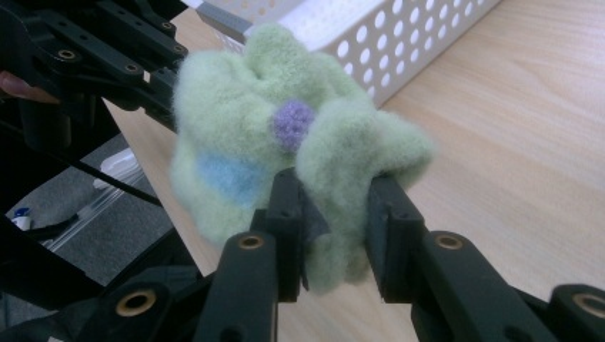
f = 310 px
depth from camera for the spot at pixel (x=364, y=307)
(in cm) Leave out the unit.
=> 16.2
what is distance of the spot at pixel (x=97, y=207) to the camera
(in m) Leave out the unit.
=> 1.321
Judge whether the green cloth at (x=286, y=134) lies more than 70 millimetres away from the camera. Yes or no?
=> Yes
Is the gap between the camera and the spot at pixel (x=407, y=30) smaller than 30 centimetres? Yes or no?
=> Yes
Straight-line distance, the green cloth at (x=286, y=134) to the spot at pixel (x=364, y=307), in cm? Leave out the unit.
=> 11.5
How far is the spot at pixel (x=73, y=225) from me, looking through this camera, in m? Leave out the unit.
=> 1.289
